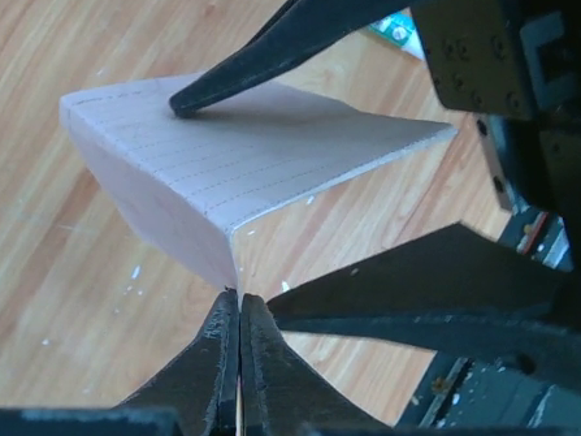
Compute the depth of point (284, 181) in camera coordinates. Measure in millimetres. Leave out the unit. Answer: 136
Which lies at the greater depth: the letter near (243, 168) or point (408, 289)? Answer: point (408, 289)
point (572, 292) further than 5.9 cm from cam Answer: yes
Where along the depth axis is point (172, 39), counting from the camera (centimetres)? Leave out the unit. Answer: 36.2
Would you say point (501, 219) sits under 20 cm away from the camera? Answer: no
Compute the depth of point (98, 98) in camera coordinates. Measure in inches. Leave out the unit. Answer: 7.3
